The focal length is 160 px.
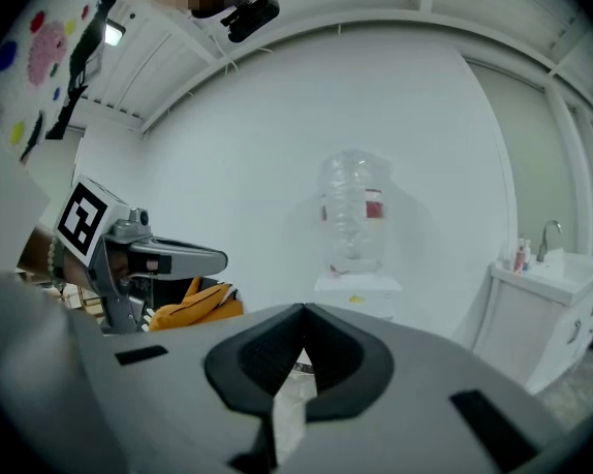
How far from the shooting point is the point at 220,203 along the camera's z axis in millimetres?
1098

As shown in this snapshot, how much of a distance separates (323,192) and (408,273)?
61.9 centimetres

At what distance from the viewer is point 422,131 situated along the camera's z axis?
2.035 ft

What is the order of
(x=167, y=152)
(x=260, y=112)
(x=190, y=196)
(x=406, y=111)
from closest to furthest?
(x=406, y=111), (x=260, y=112), (x=190, y=196), (x=167, y=152)

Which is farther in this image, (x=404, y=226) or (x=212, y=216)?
(x=212, y=216)

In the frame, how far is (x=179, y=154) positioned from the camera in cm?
131.9

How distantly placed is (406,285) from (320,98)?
1.262 meters

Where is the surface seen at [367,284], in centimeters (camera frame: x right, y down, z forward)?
(24.3, 16.6, 49.6)

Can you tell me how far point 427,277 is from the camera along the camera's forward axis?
665 millimetres

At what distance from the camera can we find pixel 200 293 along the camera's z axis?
2.772ft

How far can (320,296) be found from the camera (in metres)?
0.507

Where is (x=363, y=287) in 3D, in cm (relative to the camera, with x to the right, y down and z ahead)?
(21.9, 16.9, 47.8)

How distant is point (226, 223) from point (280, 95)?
41.12 inches

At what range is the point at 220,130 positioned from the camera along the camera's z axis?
110.2 centimetres

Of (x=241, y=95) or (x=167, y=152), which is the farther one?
(x=167, y=152)

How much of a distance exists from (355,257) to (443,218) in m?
0.592

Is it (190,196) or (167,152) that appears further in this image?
(167,152)

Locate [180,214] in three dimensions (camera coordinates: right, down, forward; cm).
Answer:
(-111.4, -20.7, 129.0)

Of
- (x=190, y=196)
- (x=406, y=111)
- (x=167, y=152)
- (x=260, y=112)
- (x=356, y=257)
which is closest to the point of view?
(x=356, y=257)

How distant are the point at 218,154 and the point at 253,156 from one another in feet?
1.241

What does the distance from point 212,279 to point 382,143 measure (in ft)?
4.883

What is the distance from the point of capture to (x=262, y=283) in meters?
0.997

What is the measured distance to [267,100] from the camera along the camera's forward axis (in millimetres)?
944
